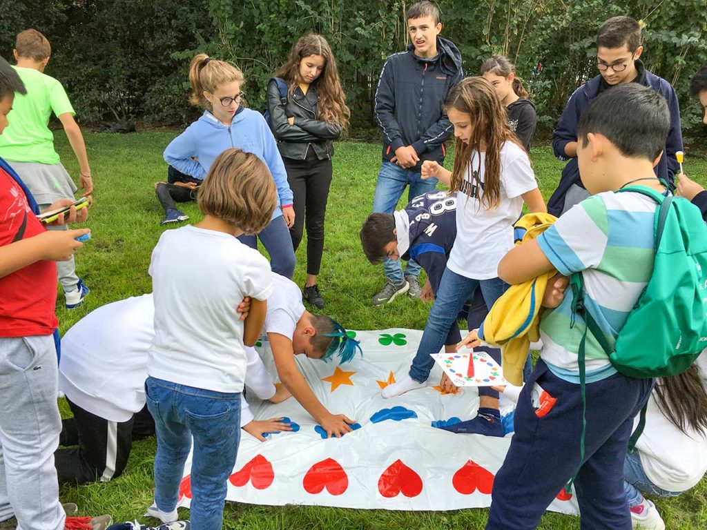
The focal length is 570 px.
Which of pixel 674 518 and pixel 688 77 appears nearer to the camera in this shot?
pixel 674 518

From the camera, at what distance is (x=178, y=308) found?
65.7 inches

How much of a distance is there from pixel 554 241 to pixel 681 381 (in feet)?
3.36

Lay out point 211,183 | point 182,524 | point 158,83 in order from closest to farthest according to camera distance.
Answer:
point 211,183 → point 182,524 → point 158,83

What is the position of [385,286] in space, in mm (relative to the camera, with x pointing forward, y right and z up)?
(4297, 244, -160)

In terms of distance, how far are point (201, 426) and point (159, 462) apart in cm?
34

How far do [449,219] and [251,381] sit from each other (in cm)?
129

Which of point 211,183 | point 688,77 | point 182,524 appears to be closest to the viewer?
point 211,183

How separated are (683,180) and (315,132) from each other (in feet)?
7.12

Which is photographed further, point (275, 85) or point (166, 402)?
point (275, 85)

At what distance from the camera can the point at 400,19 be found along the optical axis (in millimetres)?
9695

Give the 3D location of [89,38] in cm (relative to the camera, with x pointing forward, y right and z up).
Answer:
(1265, -590, 507)

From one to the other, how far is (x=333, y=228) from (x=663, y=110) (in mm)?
4489

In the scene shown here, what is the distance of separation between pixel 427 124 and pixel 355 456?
2415 mm

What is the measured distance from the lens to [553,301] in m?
1.50

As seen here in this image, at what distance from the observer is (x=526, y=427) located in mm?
1595

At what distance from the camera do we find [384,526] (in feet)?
7.27

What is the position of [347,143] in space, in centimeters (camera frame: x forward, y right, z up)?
(1041, -11, 223)

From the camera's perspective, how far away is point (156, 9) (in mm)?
11953

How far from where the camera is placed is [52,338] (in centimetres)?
185

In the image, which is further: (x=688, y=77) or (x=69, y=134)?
(x=688, y=77)

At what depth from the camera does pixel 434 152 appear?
13.3ft

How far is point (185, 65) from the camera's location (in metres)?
11.8
